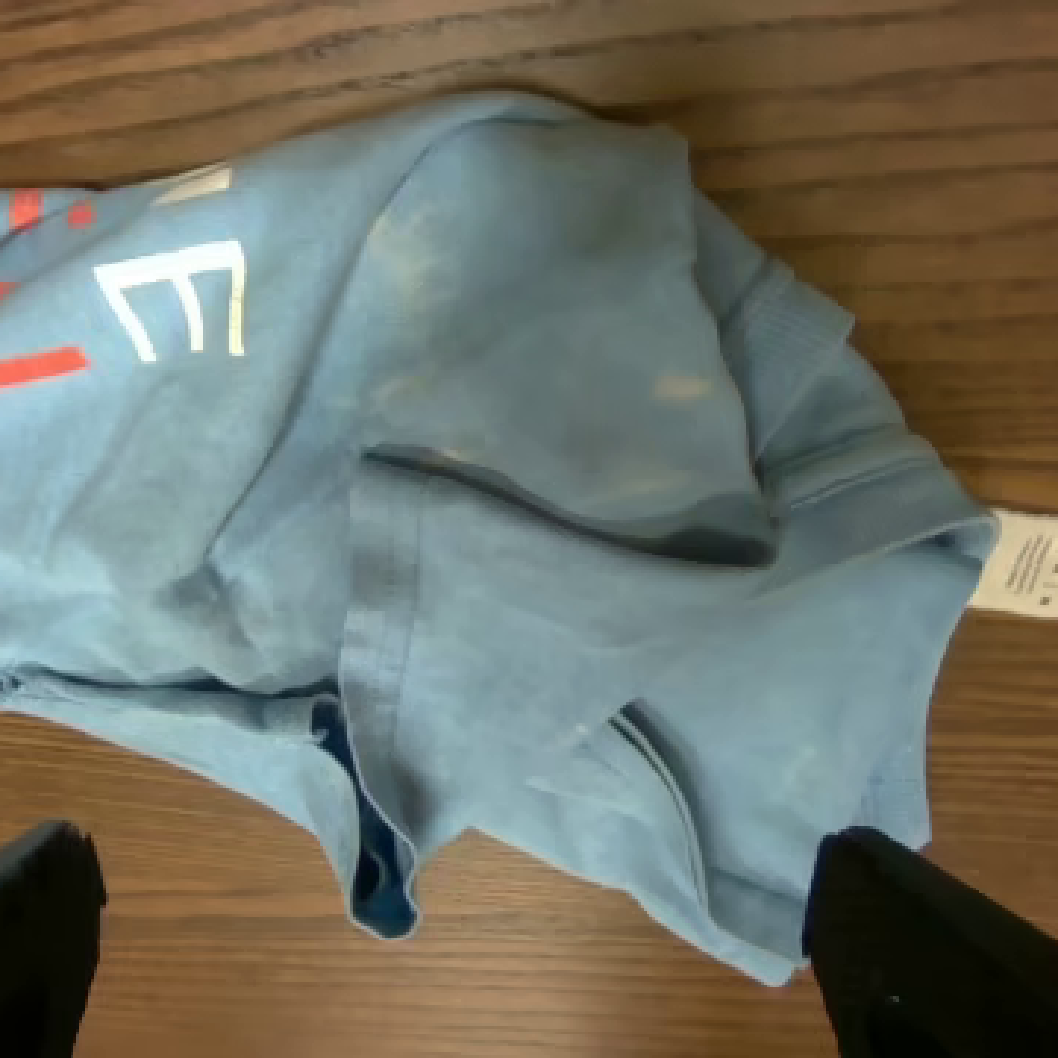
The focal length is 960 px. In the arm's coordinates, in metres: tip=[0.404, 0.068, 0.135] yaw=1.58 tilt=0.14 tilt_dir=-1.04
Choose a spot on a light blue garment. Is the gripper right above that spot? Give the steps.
Light blue garment: at (386, 483)
Where the gripper would land: (526, 424)
Offset right in the picture ≈ -0.030 m
Offset up in the picture ≈ -0.015 m
Picture right, in the arm's axes = (cos(yaw), sin(yaw)) = (cos(1.58), sin(1.58)) = (-0.009, 1.000)
Picture up, in the arm's axes = (-sin(yaw), cos(yaw)) = (-1.000, -0.009)
Move = offset right * picture right + offset up * picture up = -0.030 * (-0.009, 1.000) + (-0.015) * (-1.000, -0.009) = (0.015, -0.030) m
New position = tip + move = (0.404, 0.068) + (0.015, -0.030) = (0.419, 0.038) m
Length of the move = sqrt(0.015^2 + (-0.030)^2) = 0.034 m
Lined up (within 0.02 m)? 0.034 >= 0.02, so no
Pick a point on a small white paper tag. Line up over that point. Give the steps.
Small white paper tag: at (1038, 559)
Where the gripper would land: (526, 424)
Offset right in the picture ≈ 0.119 m
Offset up in the picture ≈ -0.035 m
Picture right, in the arm's axes = (cos(yaw), sin(yaw)) = (cos(1.58), sin(1.58)) = (-0.009, 1.000)
Picture up, in the arm's axes = (-sin(yaw), cos(yaw)) = (-1.000, -0.009)
Move = offset right * picture right + offset up * picture up = 0.119 * (-0.009, 1.000) + (-0.035) * (-1.000, -0.009) = (0.034, 0.119) m
New position = tip + move = (0.404, 0.068) + (0.034, 0.119) = (0.438, 0.187) m
Length of the move = sqrt(0.034^2 + 0.119^2) = 0.124 m
Already lined up (within 0.02 m)? 0.124 >= 0.02, so no
